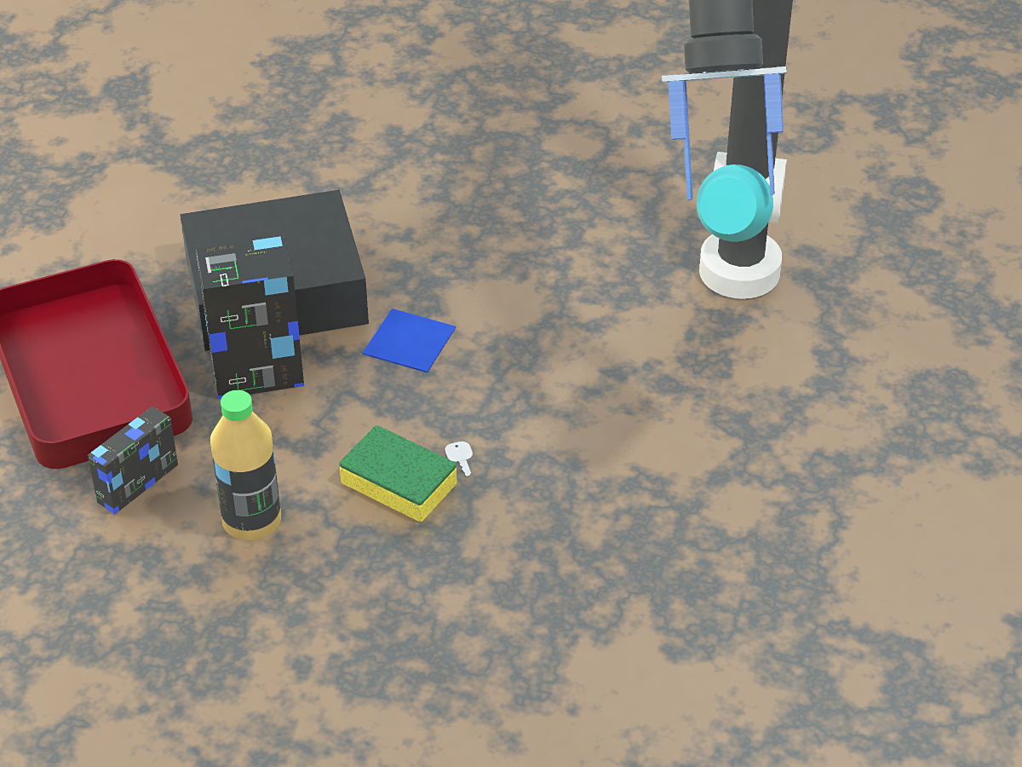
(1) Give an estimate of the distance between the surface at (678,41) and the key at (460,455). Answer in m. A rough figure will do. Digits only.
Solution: 0.8
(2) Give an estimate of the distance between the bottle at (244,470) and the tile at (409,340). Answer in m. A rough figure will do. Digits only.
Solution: 0.3
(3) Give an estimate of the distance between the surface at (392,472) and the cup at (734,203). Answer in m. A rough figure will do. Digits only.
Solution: 0.5
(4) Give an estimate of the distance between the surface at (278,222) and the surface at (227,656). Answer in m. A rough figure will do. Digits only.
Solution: 0.6
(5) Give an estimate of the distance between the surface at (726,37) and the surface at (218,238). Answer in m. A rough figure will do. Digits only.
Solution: 0.7
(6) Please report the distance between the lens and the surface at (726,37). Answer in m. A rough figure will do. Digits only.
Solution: 1.9
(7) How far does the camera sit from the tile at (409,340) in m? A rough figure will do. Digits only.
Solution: 2.3
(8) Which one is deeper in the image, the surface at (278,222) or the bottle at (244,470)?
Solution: surface at (278,222)
